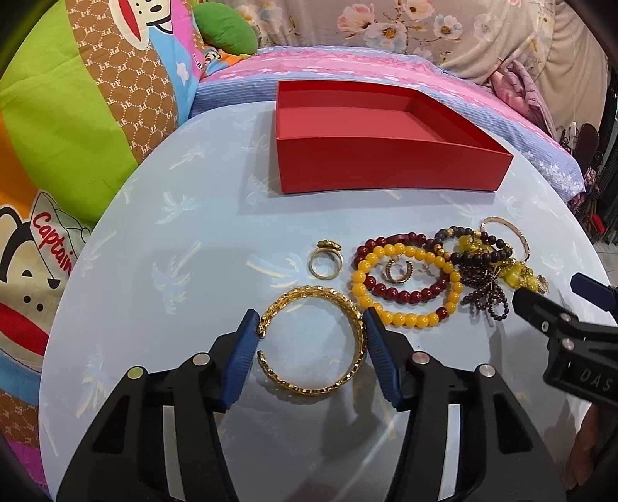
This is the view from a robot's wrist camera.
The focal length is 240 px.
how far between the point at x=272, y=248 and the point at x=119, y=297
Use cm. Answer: Looks like 12.0 cm.
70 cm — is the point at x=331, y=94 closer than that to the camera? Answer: yep
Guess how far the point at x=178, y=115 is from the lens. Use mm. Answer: It's 325 mm away.
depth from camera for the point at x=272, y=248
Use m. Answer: Somewhere near 0.157 m.
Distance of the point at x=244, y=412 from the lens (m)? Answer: That's 0.094 m.
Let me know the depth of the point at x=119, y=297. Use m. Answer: The point at x=119, y=297 sits about 0.129 m away.
